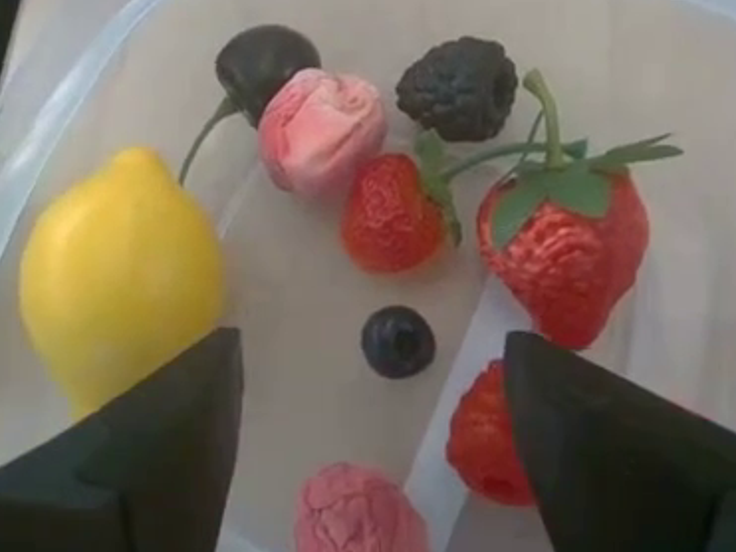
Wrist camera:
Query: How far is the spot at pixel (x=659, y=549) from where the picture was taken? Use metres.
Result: The depth is 0.071 m.
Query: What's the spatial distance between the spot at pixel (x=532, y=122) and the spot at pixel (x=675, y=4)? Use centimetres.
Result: My estimate is 4.5 cm.
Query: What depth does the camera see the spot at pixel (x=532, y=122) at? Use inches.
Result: 6.2 in or so.
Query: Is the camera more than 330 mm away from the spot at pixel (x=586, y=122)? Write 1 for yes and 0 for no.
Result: 0
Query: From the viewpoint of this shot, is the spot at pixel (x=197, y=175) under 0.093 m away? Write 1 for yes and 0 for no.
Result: 0
